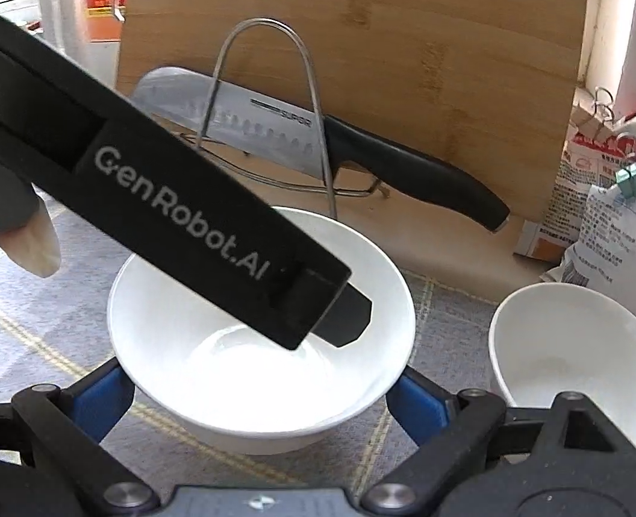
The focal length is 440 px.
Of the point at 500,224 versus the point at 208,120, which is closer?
the point at 500,224

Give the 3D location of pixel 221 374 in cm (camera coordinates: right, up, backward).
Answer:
(-3.4, -4.1, -15.3)

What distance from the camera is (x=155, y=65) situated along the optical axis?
0.327m

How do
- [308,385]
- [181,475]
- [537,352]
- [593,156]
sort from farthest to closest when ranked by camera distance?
1. [593,156]
2. [537,352]
3. [181,475]
4. [308,385]

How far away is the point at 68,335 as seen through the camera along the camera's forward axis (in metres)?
0.238

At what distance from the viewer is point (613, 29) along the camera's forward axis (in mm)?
293

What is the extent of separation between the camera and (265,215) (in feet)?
0.231

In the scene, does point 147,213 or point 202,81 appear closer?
point 147,213

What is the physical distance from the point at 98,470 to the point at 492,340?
0.567 ft

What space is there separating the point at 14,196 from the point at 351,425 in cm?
18.1

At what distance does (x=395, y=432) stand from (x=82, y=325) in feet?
0.633

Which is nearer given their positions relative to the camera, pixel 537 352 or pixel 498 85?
pixel 537 352

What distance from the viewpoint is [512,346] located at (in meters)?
0.215

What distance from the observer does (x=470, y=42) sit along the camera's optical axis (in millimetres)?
254

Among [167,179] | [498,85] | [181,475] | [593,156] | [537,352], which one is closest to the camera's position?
[167,179]

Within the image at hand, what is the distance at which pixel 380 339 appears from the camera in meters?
0.144

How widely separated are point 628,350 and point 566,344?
0.039m

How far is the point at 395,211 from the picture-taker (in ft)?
1.183

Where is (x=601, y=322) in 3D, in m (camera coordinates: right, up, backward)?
(0.161, -0.035, -0.213)

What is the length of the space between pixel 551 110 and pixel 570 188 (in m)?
0.069

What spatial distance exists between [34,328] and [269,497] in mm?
251

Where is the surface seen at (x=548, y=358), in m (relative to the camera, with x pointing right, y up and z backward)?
(0.133, -0.056, -0.227)

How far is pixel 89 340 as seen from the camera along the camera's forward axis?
0.238 metres
